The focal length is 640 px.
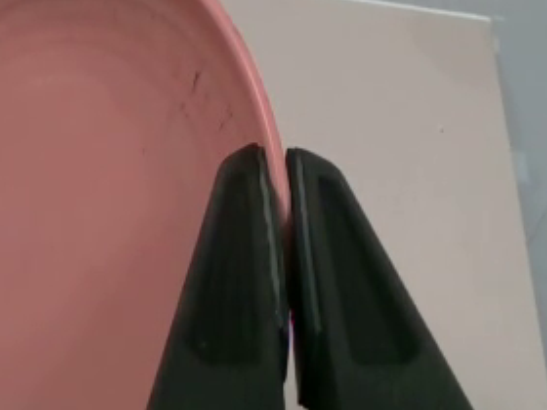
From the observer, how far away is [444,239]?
21.27 inches

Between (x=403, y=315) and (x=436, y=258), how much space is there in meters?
0.451

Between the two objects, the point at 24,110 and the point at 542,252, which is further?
the point at 542,252

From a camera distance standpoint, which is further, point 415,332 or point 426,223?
point 426,223

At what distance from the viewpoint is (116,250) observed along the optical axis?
16.0 cm

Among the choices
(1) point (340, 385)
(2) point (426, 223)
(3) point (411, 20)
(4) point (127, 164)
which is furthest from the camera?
(3) point (411, 20)

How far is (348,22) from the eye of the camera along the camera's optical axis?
748 millimetres

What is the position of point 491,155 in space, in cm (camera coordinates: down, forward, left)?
(-4.8, 61.9, -20.5)

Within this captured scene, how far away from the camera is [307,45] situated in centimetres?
71.7

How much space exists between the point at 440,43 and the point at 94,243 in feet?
2.117

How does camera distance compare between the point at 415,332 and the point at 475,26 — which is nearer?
the point at 415,332

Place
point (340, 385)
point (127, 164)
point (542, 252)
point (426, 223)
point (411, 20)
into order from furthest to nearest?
point (542, 252) → point (411, 20) → point (426, 223) → point (127, 164) → point (340, 385)

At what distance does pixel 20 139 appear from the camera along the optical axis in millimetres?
178

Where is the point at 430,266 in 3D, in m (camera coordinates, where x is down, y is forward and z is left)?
(0.048, 0.514, -0.122)

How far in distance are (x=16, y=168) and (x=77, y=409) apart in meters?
0.069

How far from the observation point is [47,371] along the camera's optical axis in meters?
0.165

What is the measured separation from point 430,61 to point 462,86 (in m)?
0.048

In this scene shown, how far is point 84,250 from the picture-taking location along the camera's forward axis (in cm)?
16.5

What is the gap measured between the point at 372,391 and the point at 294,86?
617 millimetres

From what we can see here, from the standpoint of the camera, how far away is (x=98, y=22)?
165 millimetres

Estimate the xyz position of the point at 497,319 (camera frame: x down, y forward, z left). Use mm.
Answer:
(83, 484, -163)

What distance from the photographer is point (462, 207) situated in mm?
571

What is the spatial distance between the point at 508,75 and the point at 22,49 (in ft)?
2.395
